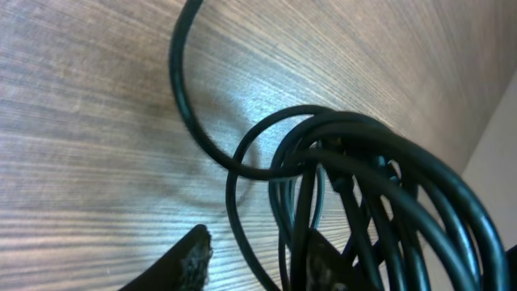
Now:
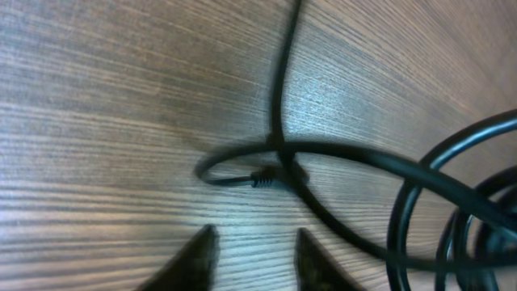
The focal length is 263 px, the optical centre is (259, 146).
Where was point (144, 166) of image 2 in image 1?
[61, 186]
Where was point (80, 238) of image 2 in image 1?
out of view
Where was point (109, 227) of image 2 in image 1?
[15, 254]
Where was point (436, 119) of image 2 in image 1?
hidden
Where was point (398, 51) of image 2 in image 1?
[330, 76]
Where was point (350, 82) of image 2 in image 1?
[285, 102]
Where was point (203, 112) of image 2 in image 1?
[130, 131]
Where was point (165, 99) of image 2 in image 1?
[86, 117]
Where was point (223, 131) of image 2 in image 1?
[153, 149]
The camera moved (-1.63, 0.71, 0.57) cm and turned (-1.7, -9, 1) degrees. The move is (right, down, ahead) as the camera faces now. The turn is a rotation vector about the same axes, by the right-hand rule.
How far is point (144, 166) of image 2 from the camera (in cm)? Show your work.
Match in image 1: (61, 186)
Lens distortion: small
With the camera's turn undone = (61, 186) rotated by (1.7, 9, -1) degrees = (120, 177)
Shift in x = 120 - 144 = -24 px
Pixels from centre = 120 - 259 = -139 px
Depth = (focal length * move right - pixels from centre * move ahead) / shift = (263 * (-1.63) - (-139) * 0.57) / (-24) = (-428.69 - (-79.23)) / (-24) = -349.46 / (-24) = 14.6 cm
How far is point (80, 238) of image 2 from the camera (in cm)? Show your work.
Match in image 1: out of view, so can't triangulate
Depth by eye ≈ 13.7 cm
